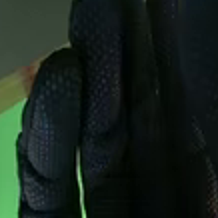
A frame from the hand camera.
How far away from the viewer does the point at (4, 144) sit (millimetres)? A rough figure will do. ~1181 mm
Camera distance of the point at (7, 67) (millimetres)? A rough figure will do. ~278 mm
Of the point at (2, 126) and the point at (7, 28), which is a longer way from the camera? The point at (2, 126)
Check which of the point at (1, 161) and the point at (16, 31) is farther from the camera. The point at (1, 161)
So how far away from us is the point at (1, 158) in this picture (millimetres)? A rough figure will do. ~1176 mm
